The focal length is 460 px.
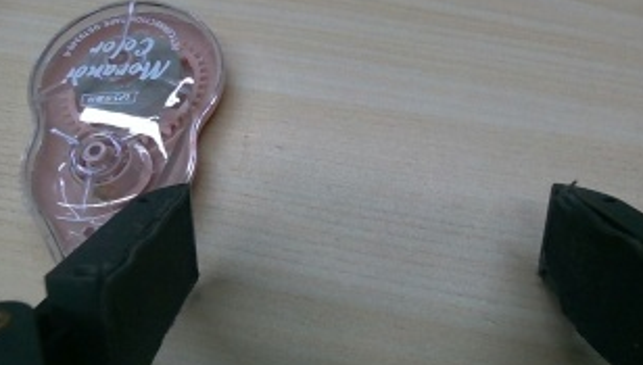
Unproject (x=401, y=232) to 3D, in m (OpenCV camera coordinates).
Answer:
(0.020, 0.012, 0.111)

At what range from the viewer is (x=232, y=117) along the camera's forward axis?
0.131 metres

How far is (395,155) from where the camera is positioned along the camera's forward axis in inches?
4.81

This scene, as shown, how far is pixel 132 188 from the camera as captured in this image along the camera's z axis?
0.352 ft

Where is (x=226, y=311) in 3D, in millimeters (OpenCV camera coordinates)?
(-22, 29, 104)

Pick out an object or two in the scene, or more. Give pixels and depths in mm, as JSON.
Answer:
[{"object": "pink tape dispenser", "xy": [122, 115], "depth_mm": 114}]

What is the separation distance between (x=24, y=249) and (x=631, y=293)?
0.425 ft

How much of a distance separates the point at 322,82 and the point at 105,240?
3.32 inches

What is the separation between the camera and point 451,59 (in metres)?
0.138

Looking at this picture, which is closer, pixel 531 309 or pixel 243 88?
pixel 531 309

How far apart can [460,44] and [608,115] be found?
0.154 feet

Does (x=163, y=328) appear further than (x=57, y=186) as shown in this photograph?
No

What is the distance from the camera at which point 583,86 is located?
0.131 m

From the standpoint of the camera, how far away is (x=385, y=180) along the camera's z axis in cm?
11.9

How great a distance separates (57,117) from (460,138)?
10.6cm

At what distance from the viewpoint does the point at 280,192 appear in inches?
4.65

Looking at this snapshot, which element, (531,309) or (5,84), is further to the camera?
(5,84)

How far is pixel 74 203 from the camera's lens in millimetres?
107
